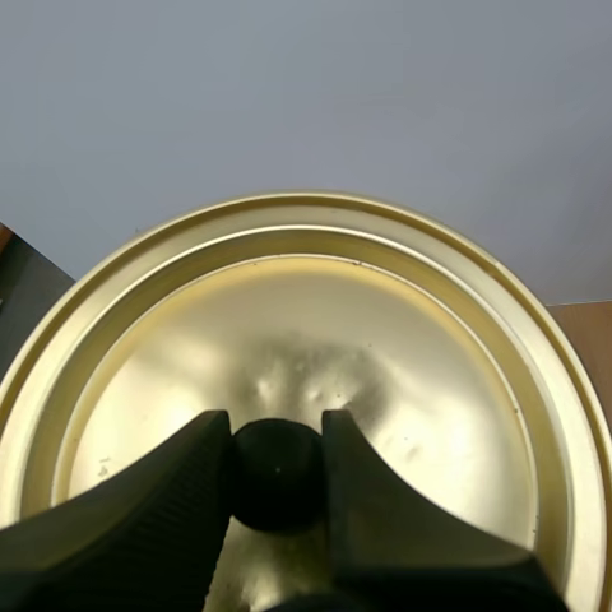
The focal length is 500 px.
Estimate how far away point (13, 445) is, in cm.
13.1
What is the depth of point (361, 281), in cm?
15.5
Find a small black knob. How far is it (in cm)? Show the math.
Pixel: (277, 459)
Edge pixels: (275, 418), (279, 530)
Apparent size = √((279 - 275)² + (530 - 418)²) = 112 px
Physical size ≈ 2.5 cm
Distance from the camera = focal length · physical size / apparent size = 500 · 2.5 / 112 = 11.2 cm
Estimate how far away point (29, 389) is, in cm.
13.7
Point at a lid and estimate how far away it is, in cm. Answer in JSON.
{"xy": [293, 306], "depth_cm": 15.4}
